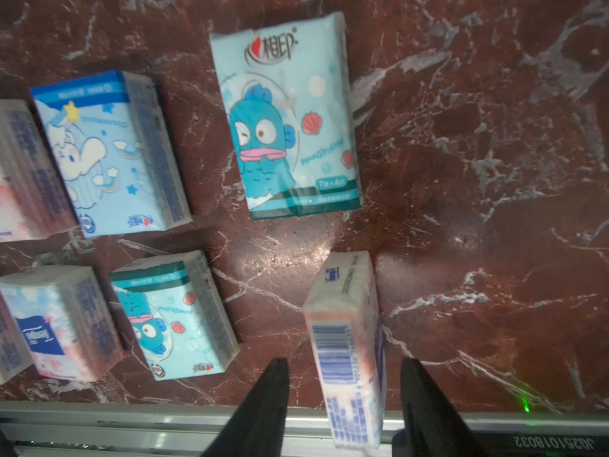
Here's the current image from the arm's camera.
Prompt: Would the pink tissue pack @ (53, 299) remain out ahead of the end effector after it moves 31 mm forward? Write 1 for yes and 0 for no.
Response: 1

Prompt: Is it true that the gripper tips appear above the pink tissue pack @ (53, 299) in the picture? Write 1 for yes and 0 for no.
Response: 0

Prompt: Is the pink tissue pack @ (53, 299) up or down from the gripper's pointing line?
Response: down

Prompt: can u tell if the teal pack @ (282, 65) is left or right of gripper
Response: left

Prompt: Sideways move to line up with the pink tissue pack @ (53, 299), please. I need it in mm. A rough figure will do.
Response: 187 mm left

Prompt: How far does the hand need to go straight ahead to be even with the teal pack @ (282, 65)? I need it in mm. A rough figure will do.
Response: 53 mm

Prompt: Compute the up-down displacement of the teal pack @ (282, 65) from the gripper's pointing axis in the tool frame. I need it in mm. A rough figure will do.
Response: 95 mm up

